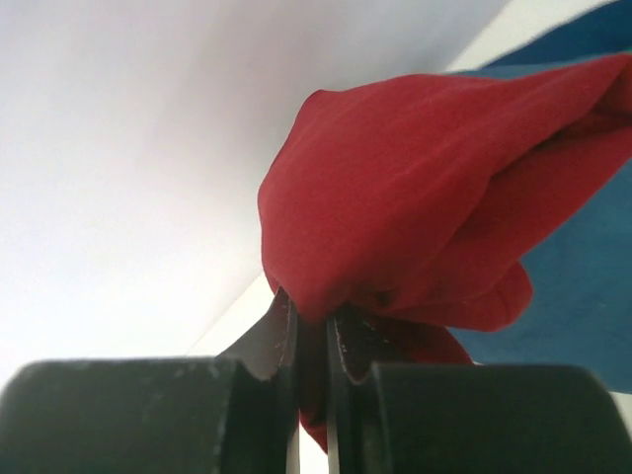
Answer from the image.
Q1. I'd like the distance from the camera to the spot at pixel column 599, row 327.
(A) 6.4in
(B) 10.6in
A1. (B)

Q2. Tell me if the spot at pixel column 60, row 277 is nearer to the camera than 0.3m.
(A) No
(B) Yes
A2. (A)

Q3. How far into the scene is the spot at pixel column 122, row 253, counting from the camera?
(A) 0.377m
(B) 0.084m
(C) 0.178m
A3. (A)

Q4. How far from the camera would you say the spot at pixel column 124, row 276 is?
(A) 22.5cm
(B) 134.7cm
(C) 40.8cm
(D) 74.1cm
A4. (C)

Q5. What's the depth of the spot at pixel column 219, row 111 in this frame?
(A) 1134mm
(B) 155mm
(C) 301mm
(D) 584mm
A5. (C)

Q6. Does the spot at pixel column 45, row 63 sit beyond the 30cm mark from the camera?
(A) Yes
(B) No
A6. (B)

